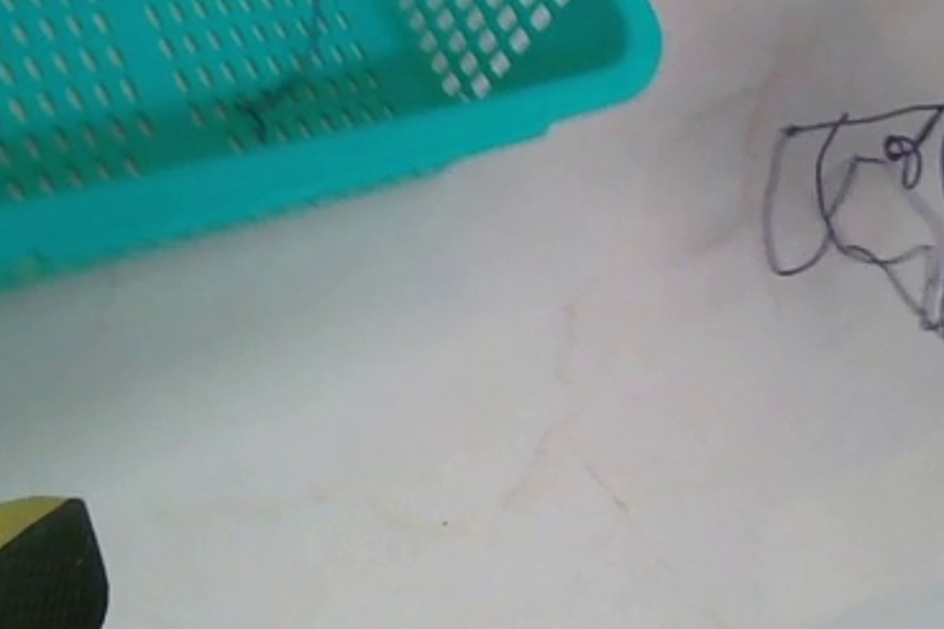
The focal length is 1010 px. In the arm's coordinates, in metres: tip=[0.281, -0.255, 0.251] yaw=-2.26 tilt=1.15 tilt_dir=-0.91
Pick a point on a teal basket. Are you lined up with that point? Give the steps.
Teal basket: at (31, 70)
Where the gripper would land if lowered straight down: below the image
Gap right in the image ≈ -0.106 m
Gap up in the image ≈ 0.204 m
Image right, in the arm's axes = (cos(yaw), sin(yaw)) = (cos(-2.26), sin(-2.26)) = (-0.636, -0.772)
Image up, in the arm's axes = (-sin(yaw), cos(yaw)) = (0.772, -0.636)
Move = gap right × image right + gap up × image up = -0.106 × (-0.636, -0.772) + 0.204 × (0.772, -0.636) = (0.225, -0.048) m
Target = tip + move = (0.281, -0.255) + (0.225, -0.048) = (0.506, -0.303) m
Distance to move = √(0.225² + (-0.048)²) = 0.230 m
Lined up (within 0.02 m)? 0.230 ≥ 0.02, so no
